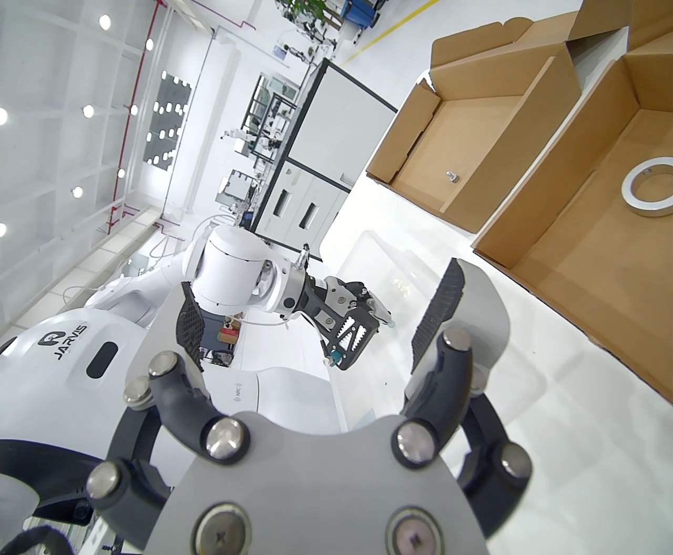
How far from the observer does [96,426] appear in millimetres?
309

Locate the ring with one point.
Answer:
[647, 191]

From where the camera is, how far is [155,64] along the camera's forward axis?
4.608 meters

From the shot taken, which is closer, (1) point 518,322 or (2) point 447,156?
(1) point 518,322

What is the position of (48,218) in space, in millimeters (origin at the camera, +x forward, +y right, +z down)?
(4073, -4627, -878)

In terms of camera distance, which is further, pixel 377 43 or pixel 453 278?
pixel 377 43

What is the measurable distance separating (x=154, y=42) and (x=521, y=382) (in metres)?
6.981

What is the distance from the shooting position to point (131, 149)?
5.149 metres

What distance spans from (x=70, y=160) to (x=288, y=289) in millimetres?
5940

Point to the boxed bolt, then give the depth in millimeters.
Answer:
(450, 176), 410 millimeters

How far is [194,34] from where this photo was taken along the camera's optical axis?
15.302 feet

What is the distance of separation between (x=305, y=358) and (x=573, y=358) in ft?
7.417

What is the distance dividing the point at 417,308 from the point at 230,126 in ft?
20.529

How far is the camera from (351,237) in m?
0.701

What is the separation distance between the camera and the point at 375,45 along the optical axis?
330.9cm

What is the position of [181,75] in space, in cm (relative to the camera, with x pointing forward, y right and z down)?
(492.8, -284.1, -393.5)

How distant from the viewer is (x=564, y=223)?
246 millimetres

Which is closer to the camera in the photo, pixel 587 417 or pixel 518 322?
pixel 587 417

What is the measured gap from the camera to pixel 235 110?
524.9 centimetres
